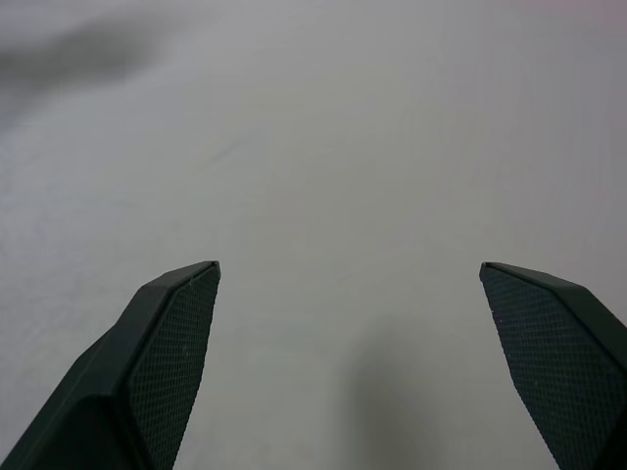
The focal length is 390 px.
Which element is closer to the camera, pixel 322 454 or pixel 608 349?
pixel 608 349

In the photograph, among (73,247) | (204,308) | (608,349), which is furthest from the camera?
(73,247)

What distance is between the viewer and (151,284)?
0.249ft

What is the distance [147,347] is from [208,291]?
3.1 centimetres

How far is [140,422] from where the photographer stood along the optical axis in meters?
0.059

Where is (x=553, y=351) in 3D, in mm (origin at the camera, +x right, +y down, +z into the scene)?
(46, 22, 73)

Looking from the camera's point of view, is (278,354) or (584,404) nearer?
(584,404)

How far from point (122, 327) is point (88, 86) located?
23.7 centimetres

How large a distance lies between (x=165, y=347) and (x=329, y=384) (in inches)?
2.94

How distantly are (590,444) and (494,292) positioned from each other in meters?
0.037

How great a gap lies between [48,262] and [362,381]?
141mm

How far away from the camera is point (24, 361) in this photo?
0.462 feet

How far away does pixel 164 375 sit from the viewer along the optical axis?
67mm

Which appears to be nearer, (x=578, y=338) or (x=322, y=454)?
(x=578, y=338)

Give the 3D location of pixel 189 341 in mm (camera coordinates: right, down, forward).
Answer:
(-25, 22, 80)

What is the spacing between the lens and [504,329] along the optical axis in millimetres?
90

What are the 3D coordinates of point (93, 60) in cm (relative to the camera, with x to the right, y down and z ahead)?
(-15.0, -12.1, 26.5)

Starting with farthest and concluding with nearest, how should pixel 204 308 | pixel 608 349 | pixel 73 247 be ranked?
pixel 73 247, pixel 204 308, pixel 608 349

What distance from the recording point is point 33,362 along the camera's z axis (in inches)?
5.53

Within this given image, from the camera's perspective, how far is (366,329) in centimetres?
14.1

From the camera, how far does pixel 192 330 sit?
0.081 metres

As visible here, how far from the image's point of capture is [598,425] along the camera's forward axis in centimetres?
6.0

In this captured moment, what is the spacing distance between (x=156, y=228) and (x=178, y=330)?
0.359ft
